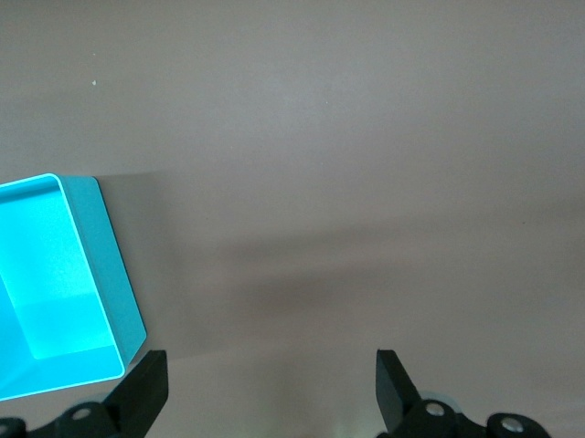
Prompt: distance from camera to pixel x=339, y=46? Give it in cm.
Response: about 53.5 cm

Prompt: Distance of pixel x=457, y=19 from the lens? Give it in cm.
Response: about 52.4 cm

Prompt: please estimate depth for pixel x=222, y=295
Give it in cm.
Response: about 62.0 cm

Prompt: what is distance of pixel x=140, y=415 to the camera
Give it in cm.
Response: about 12.5 cm

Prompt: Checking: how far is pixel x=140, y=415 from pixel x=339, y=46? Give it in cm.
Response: about 54.4 cm

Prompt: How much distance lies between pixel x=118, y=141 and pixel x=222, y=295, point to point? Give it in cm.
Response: about 30.7 cm

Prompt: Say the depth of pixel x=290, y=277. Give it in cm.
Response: about 61.1 cm

